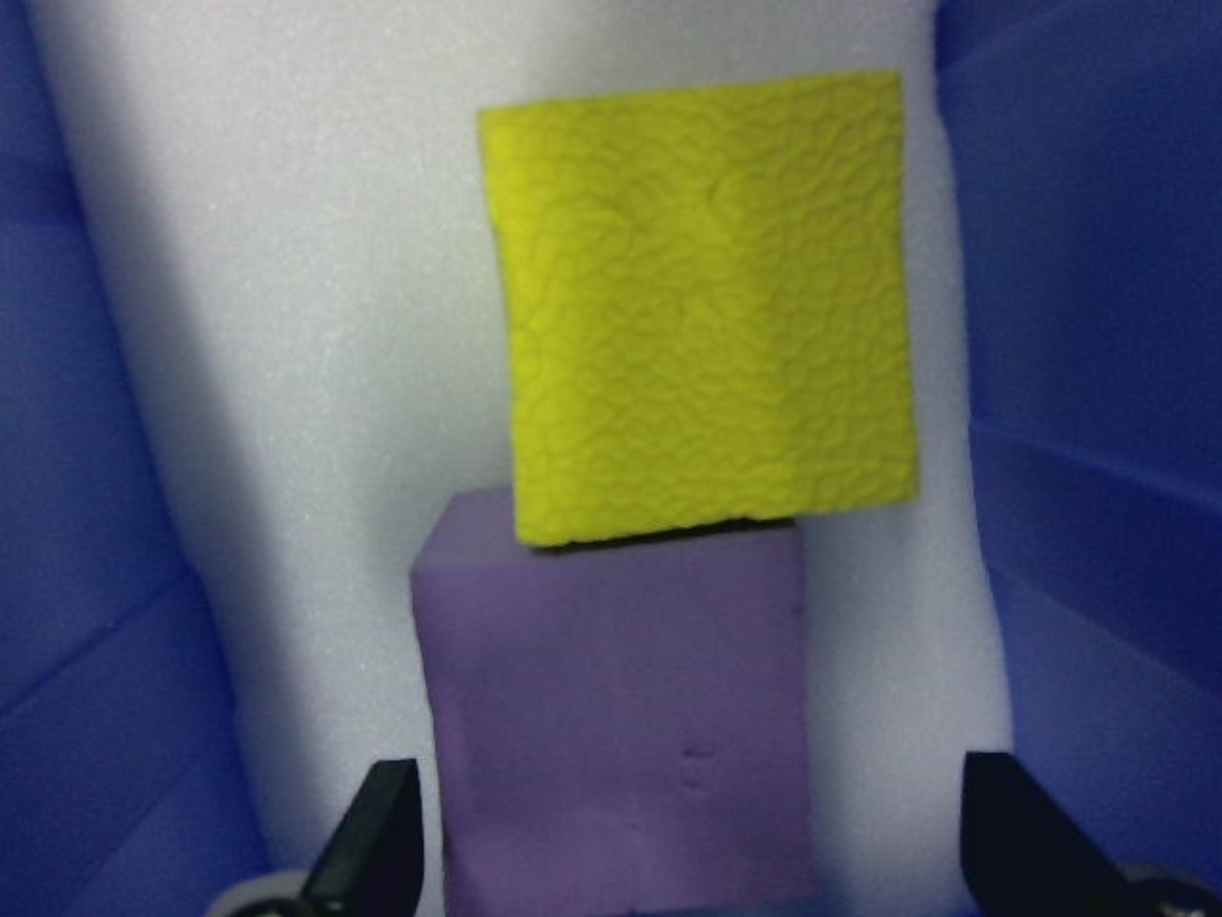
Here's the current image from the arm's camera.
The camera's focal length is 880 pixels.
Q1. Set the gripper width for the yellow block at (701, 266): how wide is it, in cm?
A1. 5.5 centimeters

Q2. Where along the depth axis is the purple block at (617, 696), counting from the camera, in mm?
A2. 132 millimeters

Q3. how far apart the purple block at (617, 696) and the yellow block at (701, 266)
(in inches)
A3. 2.5 inches

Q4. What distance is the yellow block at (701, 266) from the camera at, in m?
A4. 0.123 meters

